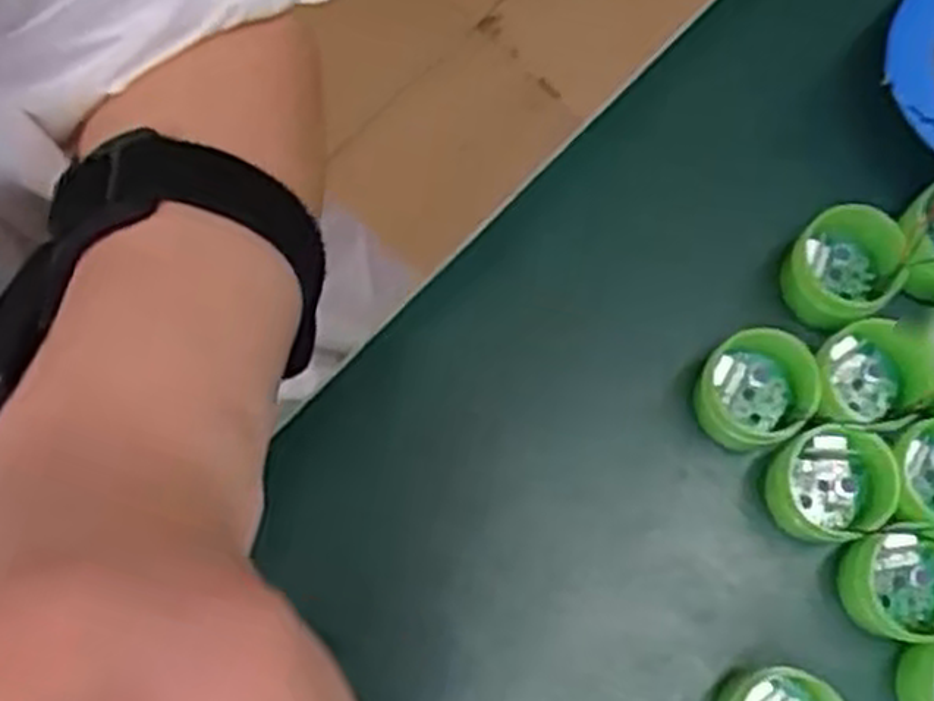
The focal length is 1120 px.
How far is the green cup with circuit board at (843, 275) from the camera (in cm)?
31.7
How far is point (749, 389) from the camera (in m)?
0.30
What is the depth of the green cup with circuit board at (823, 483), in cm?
30.5
